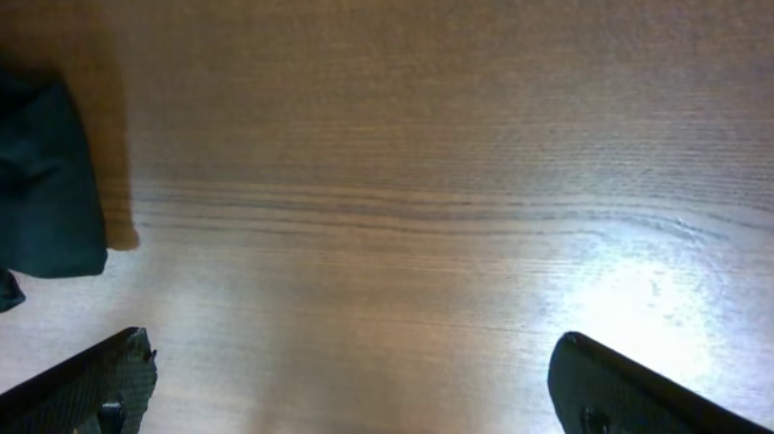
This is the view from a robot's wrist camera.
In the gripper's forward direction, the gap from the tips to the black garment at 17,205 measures 18.6 centimeters.
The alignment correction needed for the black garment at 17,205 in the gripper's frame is 22.9 centimeters left and 5.5 centimeters down.
